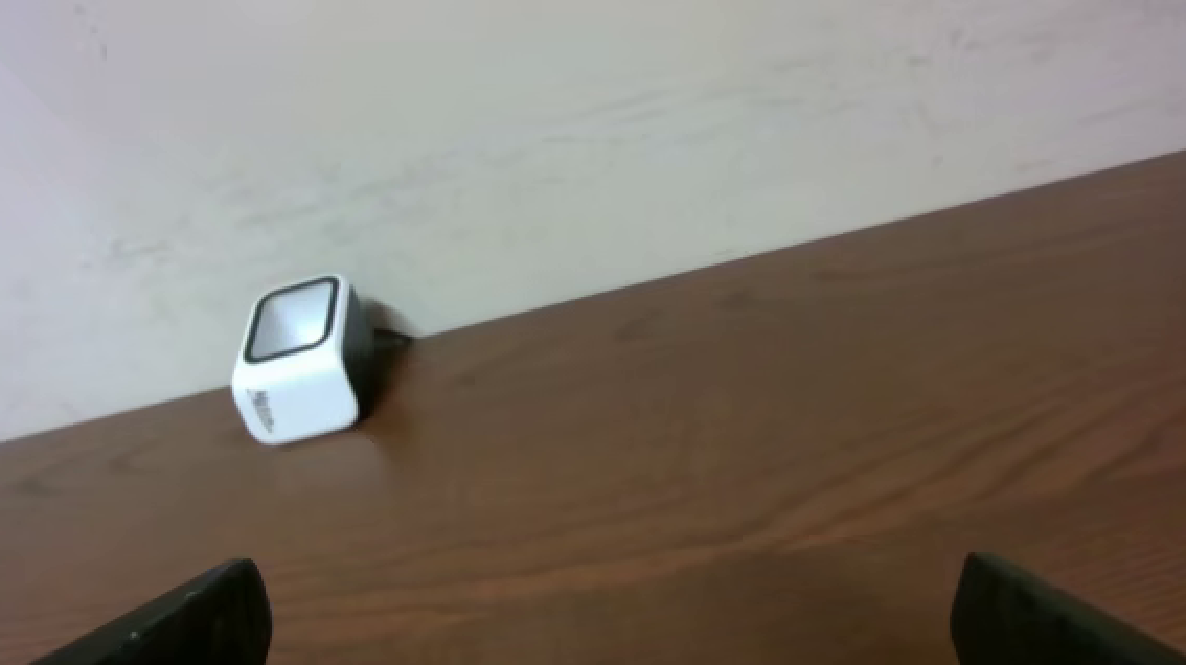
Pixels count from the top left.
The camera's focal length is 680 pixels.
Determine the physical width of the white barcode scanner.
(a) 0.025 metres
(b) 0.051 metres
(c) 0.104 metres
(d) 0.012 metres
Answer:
c
